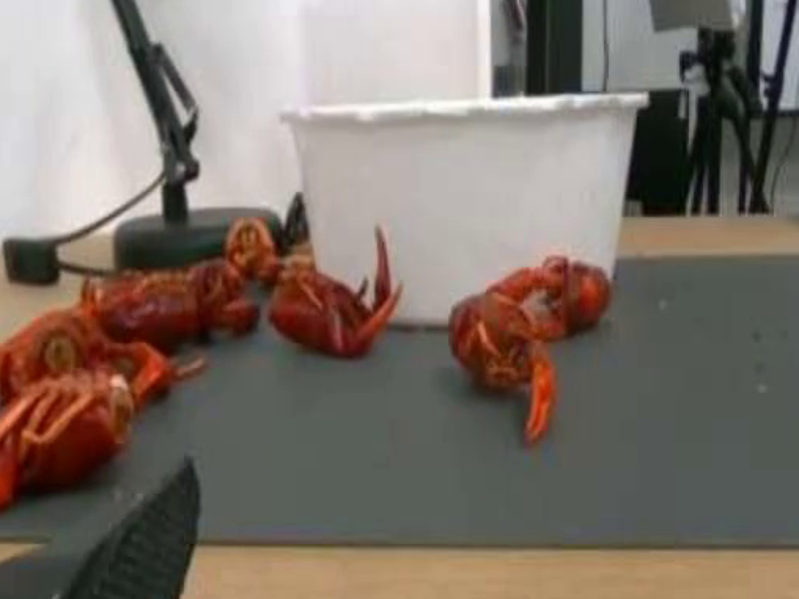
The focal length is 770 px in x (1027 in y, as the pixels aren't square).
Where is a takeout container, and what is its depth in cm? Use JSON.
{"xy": [477, 189], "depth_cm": 39.0}
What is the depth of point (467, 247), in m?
0.40
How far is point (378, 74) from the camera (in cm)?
75.1
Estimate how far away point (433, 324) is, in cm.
41.9
